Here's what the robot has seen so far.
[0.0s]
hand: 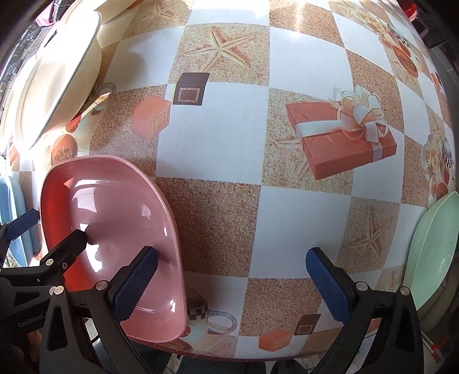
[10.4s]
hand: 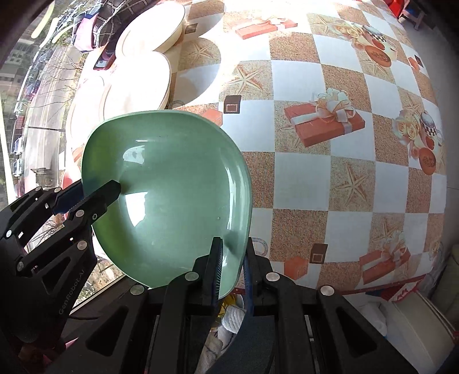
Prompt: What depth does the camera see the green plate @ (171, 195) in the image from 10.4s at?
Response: About 12.6 cm

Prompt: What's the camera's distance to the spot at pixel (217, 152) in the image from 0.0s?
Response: About 12.0 cm

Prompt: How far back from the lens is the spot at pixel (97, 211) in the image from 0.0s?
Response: About 13.7 cm

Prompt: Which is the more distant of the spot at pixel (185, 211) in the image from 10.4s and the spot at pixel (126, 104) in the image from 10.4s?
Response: The spot at pixel (126, 104) in the image from 10.4s

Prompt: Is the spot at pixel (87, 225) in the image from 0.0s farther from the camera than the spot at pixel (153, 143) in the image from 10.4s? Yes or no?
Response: Yes

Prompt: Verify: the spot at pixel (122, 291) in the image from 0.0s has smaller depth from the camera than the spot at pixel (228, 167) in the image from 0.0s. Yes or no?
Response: Yes

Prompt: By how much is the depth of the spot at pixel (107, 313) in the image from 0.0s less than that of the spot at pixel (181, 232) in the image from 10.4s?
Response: 8.2 cm

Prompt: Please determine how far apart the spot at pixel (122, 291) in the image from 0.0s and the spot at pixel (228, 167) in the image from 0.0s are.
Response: About 10.1 cm

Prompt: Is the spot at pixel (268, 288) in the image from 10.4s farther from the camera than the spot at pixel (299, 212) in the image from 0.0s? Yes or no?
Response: No

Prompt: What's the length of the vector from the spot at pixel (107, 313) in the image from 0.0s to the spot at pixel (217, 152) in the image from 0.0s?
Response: About 11.4 cm

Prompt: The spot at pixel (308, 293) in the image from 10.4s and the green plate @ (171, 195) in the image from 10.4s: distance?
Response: About 10.8 cm

